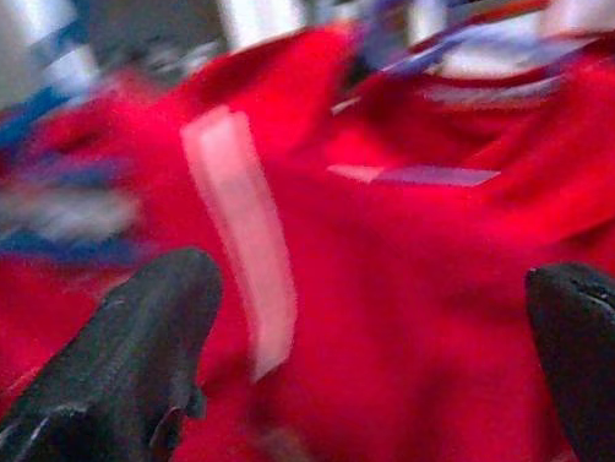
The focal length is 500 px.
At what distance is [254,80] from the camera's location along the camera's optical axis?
0.804ft

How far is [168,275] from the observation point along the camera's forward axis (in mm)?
84

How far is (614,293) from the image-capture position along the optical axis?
7.7 cm

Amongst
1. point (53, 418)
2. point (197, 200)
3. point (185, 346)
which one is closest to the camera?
point (53, 418)

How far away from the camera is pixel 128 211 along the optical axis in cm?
22.2

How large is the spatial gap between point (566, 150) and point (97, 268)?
220 mm

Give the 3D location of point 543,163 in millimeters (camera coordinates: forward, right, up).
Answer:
(216, 105, 30)

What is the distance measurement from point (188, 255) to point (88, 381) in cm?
3.3

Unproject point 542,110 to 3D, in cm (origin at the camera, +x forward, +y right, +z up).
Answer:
(22.8, 11.0, 5.6)

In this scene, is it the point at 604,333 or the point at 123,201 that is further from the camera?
the point at 123,201

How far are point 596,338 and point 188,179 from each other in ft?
0.52

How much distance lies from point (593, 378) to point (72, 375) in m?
0.07

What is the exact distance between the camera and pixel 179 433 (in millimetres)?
79

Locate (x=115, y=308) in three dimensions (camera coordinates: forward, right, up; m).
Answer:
(0.074, -0.028, -0.011)

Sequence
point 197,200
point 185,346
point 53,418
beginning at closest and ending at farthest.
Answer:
1. point 53,418
2. point 185,346
3. point 197,200

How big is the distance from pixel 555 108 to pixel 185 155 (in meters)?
0.17

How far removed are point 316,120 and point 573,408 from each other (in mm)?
179

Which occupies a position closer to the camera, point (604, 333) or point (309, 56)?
point (604, 333)

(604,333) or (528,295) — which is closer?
(604,333)

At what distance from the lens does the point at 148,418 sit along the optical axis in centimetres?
6.9

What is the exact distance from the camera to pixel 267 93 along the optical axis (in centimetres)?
23.9

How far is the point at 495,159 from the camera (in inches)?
9.33

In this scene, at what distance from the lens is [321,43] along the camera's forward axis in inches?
9.20
